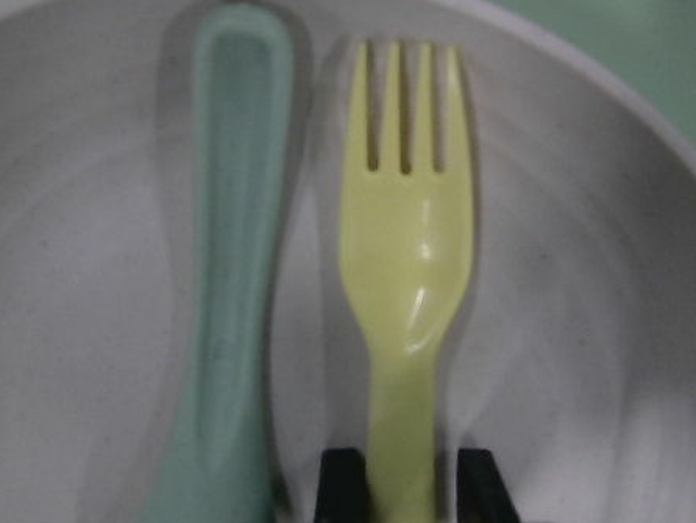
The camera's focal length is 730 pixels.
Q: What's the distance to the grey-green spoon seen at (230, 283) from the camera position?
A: Its depth is about 0.141 metres.
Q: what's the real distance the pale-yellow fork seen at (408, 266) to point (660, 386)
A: approx 0.060 metres
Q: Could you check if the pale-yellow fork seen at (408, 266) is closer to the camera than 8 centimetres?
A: Nope.
